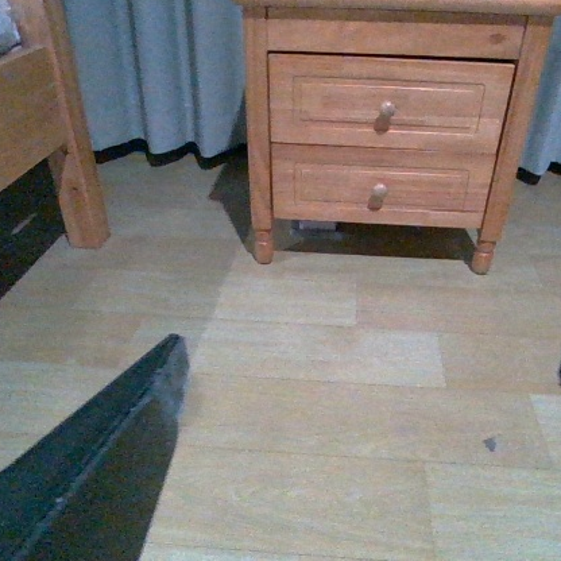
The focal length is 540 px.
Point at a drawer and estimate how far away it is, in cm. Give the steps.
Location: (391, 103)
Opposite edges: (269, 97), (505, 108)
Size in pixels = √((505 - 269)² + (108 - 97)²) = 236 px
True size ≈ 36.7 cm
Distance from the camera = focal length × true size / size in pixels = 540 × 36.7 / 236 = 84.0 cm
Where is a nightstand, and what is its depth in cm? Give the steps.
Location: (394, 76)
Opposite edges: (247, 109), (529, 123)
Size in pixels = √((529 - 247)² + (123 - 109)²) = 282 px
True size ≈ 44.3 cm
Distance from the camera = focal length × true size / size in pixels = 540 × 44.3 / 282 = 84.8 cm
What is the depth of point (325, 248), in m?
1.092
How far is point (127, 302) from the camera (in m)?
0.918
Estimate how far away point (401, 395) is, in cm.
75.6
